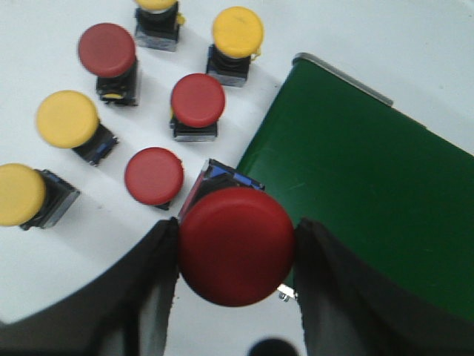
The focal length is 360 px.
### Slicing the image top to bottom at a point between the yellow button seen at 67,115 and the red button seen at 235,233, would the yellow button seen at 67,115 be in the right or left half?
left

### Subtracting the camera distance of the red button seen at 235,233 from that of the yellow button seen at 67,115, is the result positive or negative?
positive

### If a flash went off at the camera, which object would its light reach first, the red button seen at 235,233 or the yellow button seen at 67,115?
the red button

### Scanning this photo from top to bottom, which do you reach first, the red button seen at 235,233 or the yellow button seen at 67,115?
the yellow button

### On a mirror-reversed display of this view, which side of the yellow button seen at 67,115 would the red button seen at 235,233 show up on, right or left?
left

